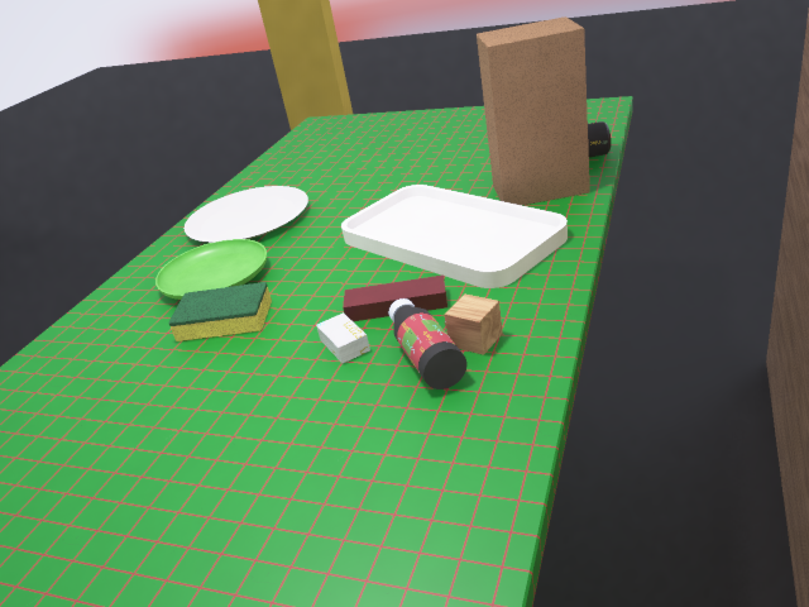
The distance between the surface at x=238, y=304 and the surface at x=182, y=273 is 0.198m.
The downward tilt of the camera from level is 31°.
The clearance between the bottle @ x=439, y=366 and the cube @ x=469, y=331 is 0.006m.
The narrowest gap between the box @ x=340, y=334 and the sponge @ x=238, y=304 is 0.087m.
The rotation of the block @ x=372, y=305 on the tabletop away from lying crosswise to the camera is 1°.
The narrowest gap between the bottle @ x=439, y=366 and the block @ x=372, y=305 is 0.023m.
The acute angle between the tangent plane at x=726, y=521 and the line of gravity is 90°.
